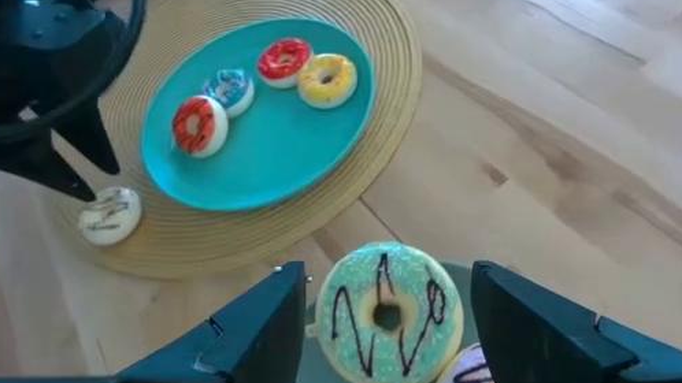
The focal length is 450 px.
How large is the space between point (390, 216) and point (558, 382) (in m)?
0.247

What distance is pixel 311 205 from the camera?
0.334 m

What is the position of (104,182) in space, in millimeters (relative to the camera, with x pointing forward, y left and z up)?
(402, 209, 8)

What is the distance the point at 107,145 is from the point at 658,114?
0.396m

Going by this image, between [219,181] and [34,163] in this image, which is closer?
[34,163]

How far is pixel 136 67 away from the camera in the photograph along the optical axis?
0.481 meters

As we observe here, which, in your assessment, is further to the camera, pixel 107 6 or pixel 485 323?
pixel 107 6

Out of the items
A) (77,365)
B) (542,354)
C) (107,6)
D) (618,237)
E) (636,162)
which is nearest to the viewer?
(542,354)

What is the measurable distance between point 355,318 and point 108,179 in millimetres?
279

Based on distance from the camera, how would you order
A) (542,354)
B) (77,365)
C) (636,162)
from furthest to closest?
(77,365), (636,162), (542,354)

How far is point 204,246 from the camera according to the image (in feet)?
1.111

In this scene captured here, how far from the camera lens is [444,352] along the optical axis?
0.227m

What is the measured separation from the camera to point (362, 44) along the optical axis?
41.2cm

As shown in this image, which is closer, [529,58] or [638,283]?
[638,283]

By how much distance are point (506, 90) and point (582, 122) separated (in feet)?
0.202

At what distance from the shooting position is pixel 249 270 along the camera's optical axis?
0.320m

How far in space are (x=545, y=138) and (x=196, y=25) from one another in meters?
0.377

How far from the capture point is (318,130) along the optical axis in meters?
0.364

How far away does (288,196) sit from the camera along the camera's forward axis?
32.4 cm

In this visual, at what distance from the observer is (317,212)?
0.329 metres

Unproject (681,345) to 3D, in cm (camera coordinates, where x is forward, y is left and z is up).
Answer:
(22.8, -18.3, -8.3)

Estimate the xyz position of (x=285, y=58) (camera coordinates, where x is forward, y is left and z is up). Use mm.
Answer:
(401, 49, 117)

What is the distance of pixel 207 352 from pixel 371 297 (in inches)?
7.42
